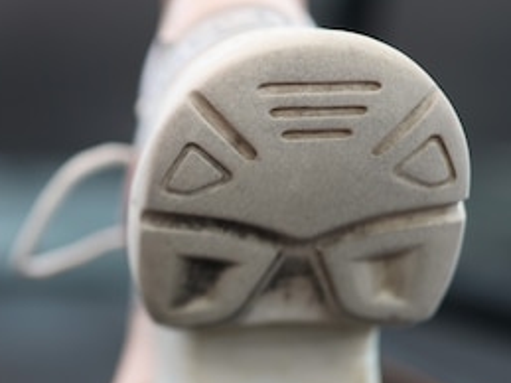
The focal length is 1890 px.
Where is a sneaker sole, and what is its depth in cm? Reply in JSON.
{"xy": [300, 180], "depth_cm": 52.1}
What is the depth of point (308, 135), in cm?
51.6
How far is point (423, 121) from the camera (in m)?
0.516
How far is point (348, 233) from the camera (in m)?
0.532
